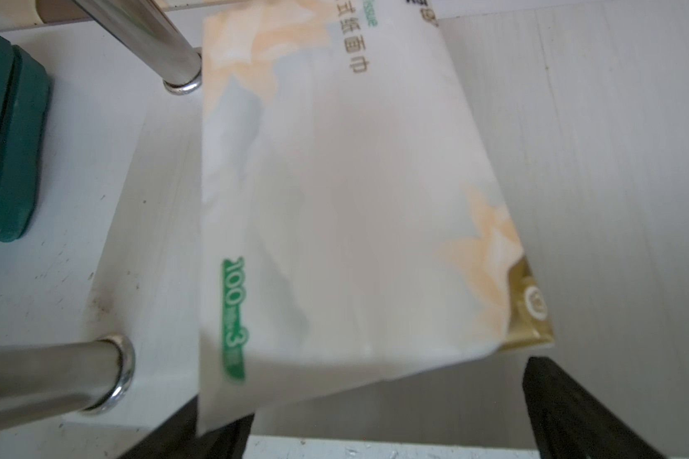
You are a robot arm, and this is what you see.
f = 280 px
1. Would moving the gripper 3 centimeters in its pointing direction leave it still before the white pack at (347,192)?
No
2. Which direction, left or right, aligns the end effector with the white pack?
left
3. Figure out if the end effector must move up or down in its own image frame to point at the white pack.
up
